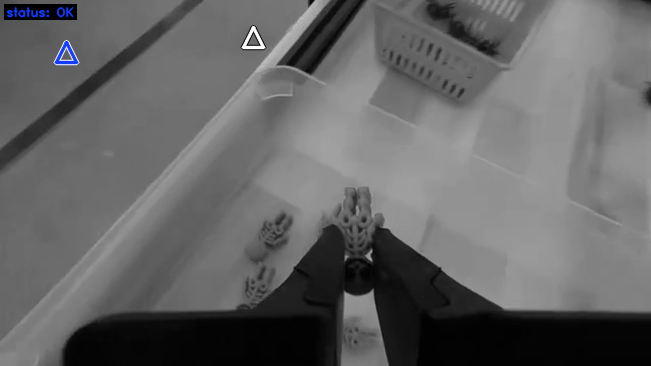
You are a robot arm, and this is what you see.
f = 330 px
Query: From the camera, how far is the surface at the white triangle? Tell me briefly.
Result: Around 113.1 cm.
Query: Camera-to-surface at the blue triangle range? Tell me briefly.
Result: I'd estimate 106.3 cm.
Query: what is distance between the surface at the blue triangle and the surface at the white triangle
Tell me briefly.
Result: They're about 60.6 cm apart.
